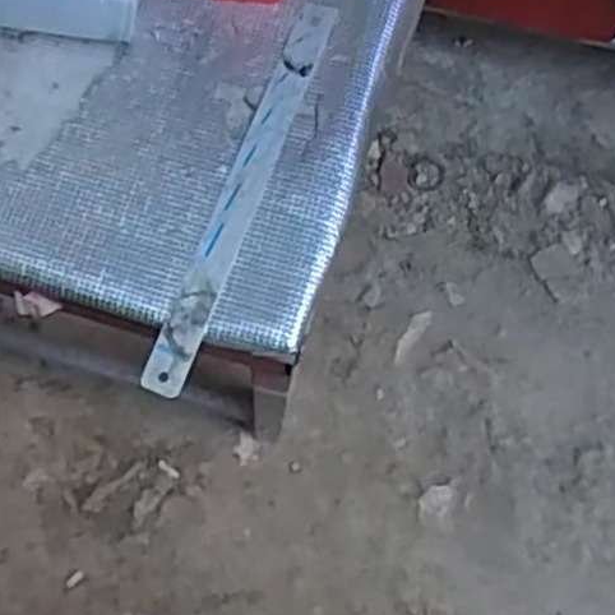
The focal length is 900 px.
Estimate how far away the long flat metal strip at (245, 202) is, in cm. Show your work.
Edge pixels: (323, 6), (155, 395)
Physical size ≈ 33.8 cm
Apparent size = sqrt((323 - 155)^2 + (395 - 6)^2) = 424 px
Depth = focal length * physical size / apparent size = 900 * 33.8 / 424 = 71.7 cm
